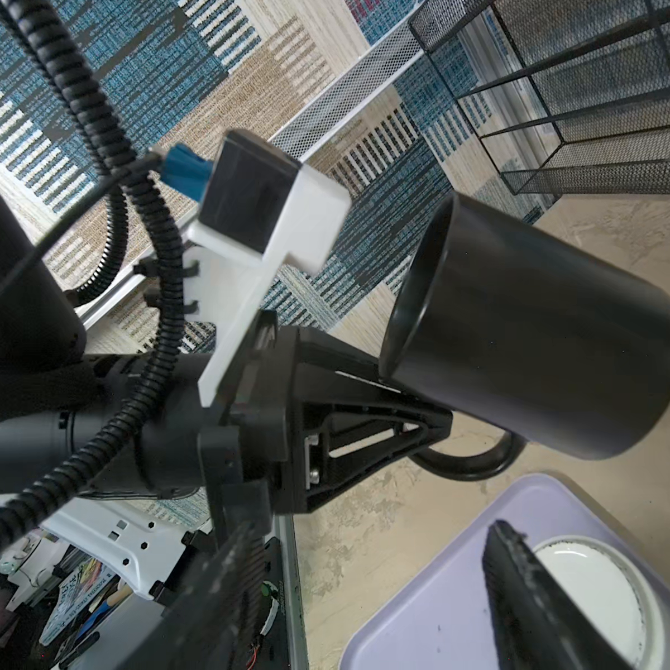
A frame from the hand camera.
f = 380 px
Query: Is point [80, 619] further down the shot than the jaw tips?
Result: yep
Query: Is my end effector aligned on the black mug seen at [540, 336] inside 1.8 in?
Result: nope
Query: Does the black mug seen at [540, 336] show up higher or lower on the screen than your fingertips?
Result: higher
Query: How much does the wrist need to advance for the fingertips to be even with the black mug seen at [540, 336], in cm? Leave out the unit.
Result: 5
